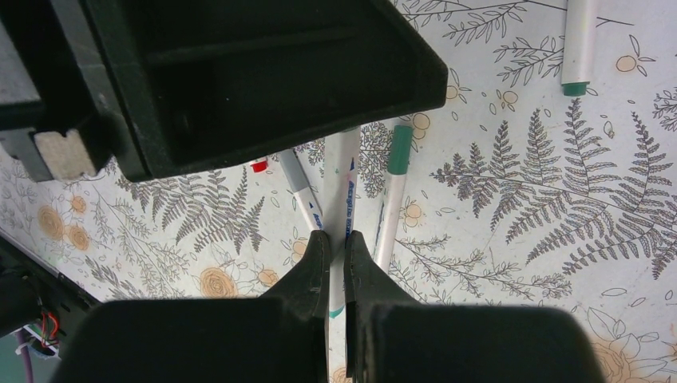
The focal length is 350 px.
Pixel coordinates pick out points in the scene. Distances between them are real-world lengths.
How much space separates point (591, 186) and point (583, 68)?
2.65 inches

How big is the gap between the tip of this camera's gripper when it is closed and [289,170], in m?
0.11

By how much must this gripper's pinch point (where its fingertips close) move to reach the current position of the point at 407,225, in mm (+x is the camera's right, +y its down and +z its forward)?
(46, 2, 90)

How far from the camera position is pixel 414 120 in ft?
0.72

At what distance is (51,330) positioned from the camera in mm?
400

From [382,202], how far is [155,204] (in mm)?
211

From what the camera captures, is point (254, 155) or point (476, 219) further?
point (476, 219)

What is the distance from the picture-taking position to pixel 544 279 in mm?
219

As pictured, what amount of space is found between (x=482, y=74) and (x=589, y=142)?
71mm

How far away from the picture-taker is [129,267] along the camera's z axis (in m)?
0.34

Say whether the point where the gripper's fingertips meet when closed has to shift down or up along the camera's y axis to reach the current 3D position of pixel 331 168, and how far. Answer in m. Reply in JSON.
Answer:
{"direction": "up", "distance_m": 0.028}

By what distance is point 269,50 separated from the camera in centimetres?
8.0

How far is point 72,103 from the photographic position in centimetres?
6.6

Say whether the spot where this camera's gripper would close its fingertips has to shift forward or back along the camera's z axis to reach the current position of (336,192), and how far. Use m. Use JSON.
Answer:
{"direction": "back", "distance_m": 0.020}

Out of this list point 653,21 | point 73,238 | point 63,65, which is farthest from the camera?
point 73,238

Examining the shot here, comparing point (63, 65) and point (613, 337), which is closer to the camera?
point (63, 65)

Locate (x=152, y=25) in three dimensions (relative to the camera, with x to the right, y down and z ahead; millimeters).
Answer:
(-37, -34, 67)

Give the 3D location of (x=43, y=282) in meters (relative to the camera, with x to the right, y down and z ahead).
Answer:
(-0.337, 0.099, 0.385)

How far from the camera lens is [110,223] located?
0.34 m

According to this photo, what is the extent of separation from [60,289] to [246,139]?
17.09 inches

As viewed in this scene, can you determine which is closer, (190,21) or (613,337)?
(190,21)

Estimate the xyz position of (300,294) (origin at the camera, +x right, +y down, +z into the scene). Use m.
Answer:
(-0.010, 0.023, 0.080)

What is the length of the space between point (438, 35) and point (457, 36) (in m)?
0.01

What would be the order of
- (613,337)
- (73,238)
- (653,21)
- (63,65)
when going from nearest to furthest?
(63,65) < (653,21) < (613,337) < (73,238)

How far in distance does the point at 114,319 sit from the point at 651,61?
24.4 centimetres

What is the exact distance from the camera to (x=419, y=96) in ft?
0.34

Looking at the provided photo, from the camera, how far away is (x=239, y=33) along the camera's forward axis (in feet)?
0.25
